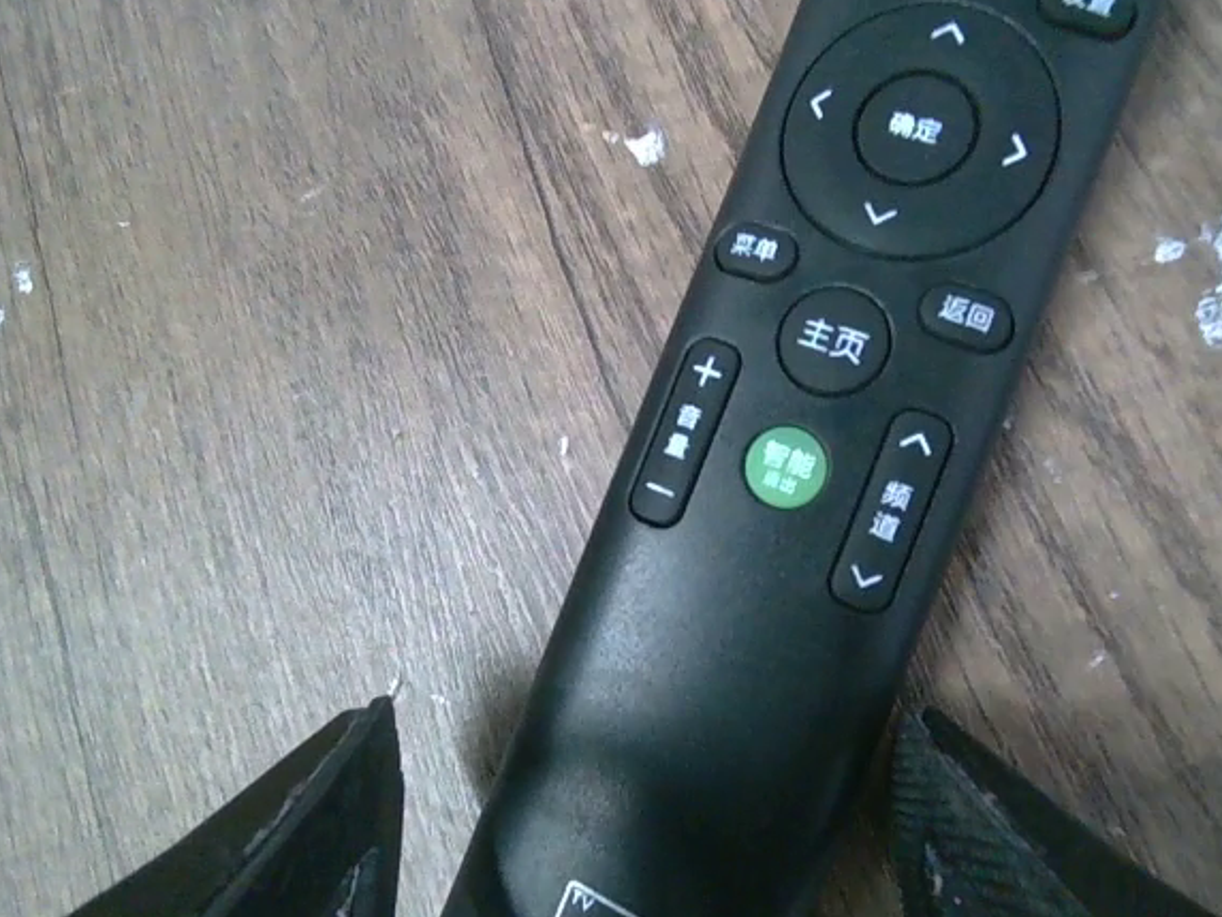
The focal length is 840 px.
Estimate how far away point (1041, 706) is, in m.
0.10
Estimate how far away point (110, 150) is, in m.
0.14
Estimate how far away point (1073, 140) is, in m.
0.09
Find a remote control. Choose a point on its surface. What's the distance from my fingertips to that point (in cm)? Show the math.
Where the fingertips would meet: at (678, 760), depth ≈ 9.5 cm
Remote control: at (695, 742), depth ≈ 8.8 cm
Forward = object depth - fingertip depth = 8.8 - 9.5 = -0.7 cm
Right of the fingertips ≈ 0.2 cm
Down from the fingertips ≈ -0.5 cm
Distance = √(forward² + right² + down²) = √((-0.7)² + 0.2² + (-0.5)²) = 0.9 cm
